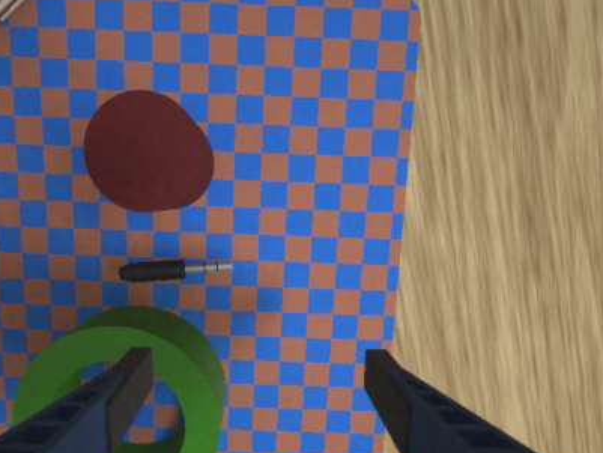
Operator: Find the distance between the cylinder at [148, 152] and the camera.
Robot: 8.3 in
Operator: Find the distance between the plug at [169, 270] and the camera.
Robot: 10.3 in
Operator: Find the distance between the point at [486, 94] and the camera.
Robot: 11.3 in
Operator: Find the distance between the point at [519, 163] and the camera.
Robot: 11.4 in
